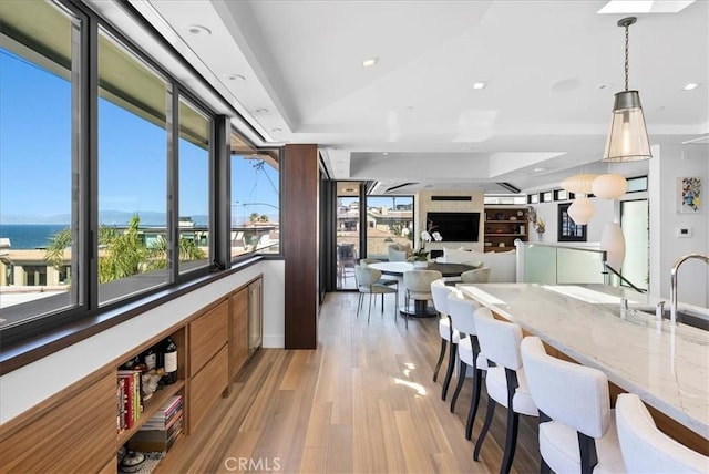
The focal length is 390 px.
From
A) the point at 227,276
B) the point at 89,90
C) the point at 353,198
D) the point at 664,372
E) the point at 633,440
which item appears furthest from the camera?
the point at 353,198

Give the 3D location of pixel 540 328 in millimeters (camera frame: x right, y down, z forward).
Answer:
(988, 486, 2064)

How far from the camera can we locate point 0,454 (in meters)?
1.13

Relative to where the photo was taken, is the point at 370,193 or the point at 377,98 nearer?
the point at 377,98

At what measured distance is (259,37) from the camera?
8.16 feet

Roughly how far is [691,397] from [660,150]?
492 cm

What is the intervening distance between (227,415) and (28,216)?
6.69 ft

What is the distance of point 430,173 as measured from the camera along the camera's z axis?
7820mm

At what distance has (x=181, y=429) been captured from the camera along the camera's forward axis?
8.39ft

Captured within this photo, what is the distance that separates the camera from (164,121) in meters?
2.70

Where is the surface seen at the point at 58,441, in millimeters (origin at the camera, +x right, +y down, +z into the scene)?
(-1057, 729, 1383)

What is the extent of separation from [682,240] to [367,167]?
4.98 metres

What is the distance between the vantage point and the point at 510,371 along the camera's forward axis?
204cm

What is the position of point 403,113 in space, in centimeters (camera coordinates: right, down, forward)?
(52, -129, 405)

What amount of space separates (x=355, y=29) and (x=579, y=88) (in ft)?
8.06

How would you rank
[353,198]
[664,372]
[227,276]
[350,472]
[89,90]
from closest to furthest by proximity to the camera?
1. [664,372]
2. [89,90]
3. [350,472]
4. [227,276]
5. [353,198]

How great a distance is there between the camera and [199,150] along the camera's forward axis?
3.46 m

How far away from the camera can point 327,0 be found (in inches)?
86.9

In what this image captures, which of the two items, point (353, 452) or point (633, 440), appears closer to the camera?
point (633, 440)

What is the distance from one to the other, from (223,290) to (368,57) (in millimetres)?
2232

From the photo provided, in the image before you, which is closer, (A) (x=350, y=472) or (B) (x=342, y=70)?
(A) (x=350, y=472)

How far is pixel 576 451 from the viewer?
4.84 ft

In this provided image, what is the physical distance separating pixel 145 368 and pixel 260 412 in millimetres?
1016
